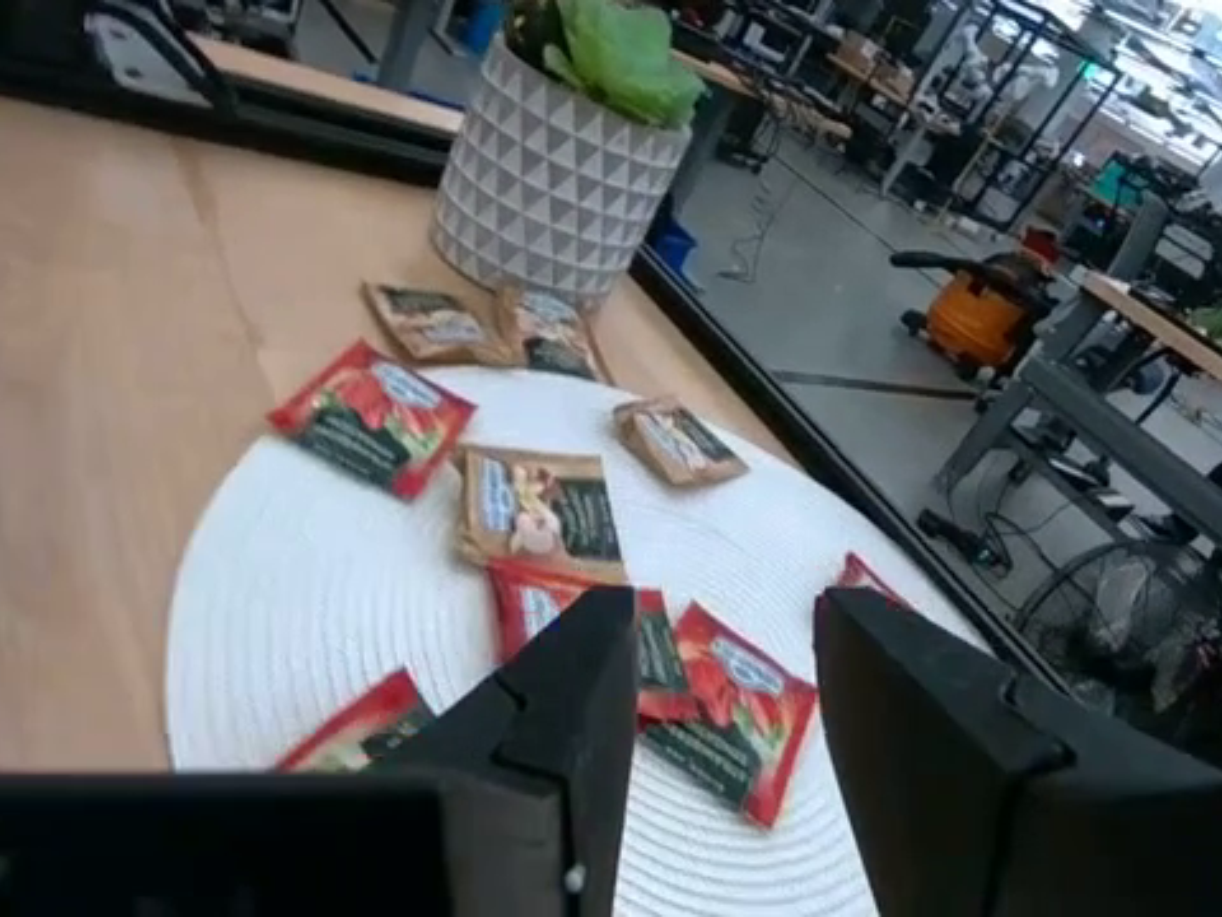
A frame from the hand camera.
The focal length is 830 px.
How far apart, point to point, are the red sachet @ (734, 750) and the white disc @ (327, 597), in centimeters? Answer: 15.0
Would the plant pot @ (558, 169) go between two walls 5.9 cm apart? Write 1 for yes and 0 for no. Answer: 0
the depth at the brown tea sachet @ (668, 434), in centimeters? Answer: 44.1
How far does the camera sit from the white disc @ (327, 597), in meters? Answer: 0.272
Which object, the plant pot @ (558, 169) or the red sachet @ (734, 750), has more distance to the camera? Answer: plant pot
